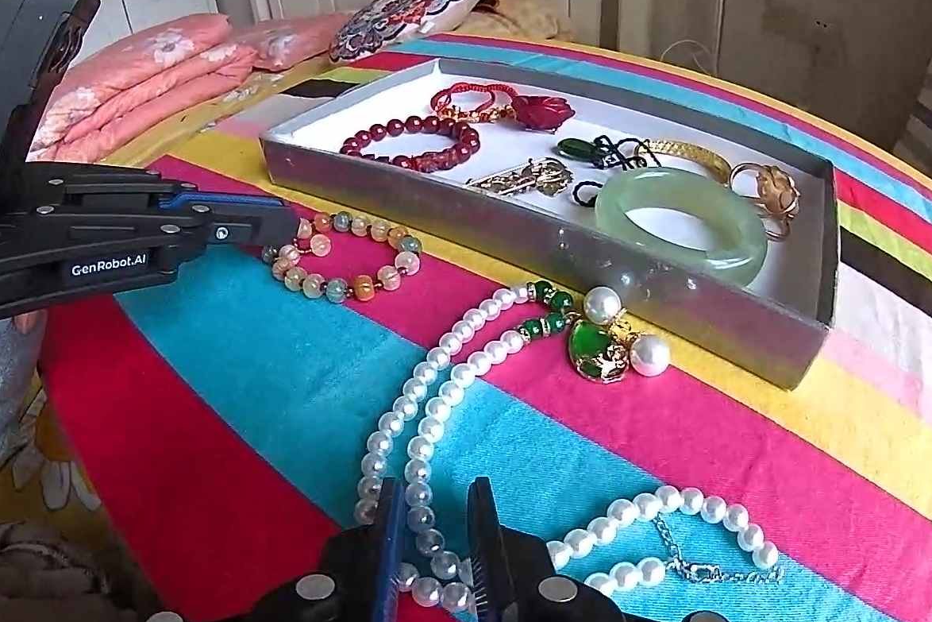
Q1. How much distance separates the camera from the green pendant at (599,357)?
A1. 15.4 cm

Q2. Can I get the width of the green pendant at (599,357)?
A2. 2.2 cm

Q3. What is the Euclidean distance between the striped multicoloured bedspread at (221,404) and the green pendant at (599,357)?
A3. 13.2 cm

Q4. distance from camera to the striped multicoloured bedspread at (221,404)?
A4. 16.5 cm

